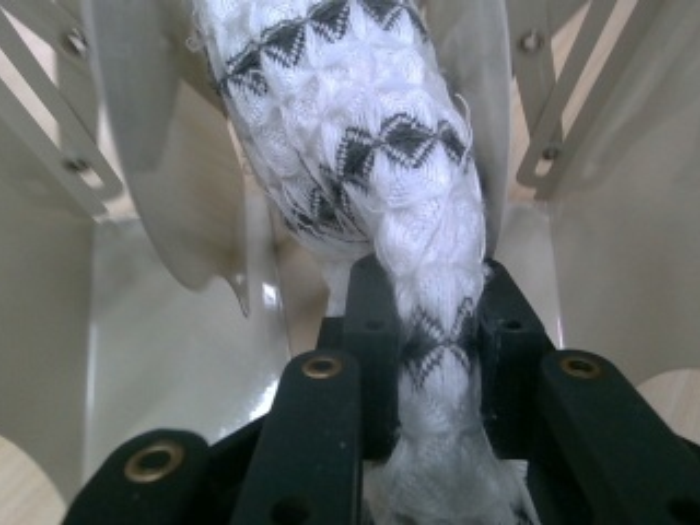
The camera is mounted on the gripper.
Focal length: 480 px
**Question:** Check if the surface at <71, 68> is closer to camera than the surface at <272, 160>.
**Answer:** nope

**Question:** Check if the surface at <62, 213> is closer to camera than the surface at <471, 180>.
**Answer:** nope

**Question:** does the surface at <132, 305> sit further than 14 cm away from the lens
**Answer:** yep

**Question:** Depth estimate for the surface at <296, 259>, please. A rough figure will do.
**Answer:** 23 cm

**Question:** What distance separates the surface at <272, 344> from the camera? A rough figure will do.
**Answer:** 21 cm

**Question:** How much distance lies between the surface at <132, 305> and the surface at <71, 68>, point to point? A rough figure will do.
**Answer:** 10 cm

